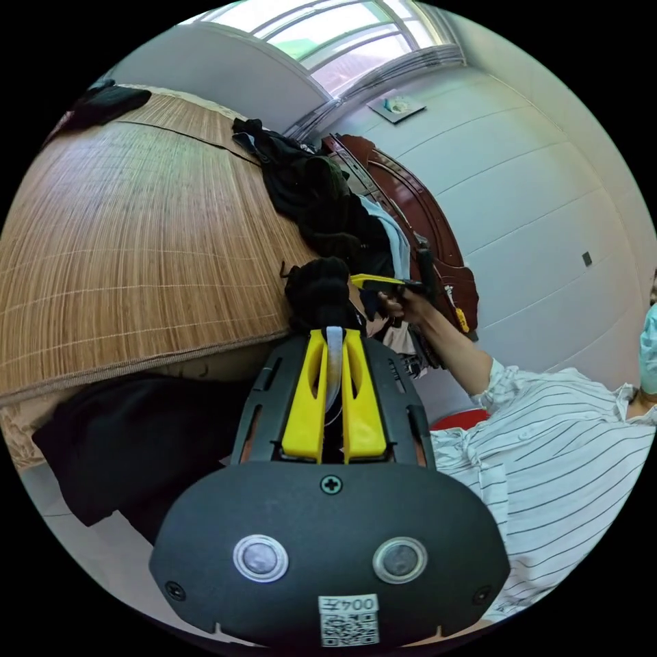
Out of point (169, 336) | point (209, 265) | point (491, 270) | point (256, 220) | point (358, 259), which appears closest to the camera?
point (169, 336)

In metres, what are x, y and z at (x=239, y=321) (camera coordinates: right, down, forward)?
(-0.173, -0.027, 0.338)

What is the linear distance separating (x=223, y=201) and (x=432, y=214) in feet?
5.504

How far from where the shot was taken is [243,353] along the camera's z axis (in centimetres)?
33.6

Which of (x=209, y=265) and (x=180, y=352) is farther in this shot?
(x=209, y=265)

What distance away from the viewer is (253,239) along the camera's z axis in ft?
1.481

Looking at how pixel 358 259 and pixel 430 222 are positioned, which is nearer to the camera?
pixel 358 259

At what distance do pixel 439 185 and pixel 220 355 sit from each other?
6.841 ft

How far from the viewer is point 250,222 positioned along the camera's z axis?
467 mm

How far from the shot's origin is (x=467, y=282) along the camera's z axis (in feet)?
4.484

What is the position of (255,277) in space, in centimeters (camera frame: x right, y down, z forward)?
(-17.4, -13.3, 41.1)

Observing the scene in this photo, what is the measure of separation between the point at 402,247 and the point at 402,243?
22 mm

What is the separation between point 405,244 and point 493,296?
3.347 ft

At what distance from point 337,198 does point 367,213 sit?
257 mm

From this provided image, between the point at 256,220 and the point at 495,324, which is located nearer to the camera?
the point at 256,220

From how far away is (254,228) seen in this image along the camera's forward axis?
0.473 meters

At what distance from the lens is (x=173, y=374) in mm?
228

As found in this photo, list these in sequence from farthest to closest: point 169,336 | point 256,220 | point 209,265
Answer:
point 256,220 > point 209,265 > point 169,336

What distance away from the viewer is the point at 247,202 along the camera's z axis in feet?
1.602

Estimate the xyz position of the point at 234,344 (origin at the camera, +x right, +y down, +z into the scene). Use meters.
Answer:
(-0.170, 0.015, 0.312)

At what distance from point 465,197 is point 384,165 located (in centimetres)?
84.3

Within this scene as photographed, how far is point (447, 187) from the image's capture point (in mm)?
1247

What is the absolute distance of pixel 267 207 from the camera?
566mm
